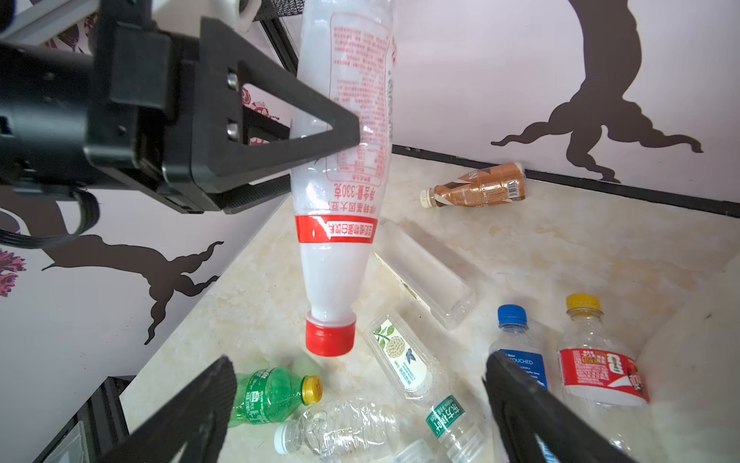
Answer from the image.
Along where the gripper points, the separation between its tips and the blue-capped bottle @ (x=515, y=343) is 13.3 centimeters.
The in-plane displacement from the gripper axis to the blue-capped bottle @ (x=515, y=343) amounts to 17.3 centimeters right and 15.3 centimeters down.
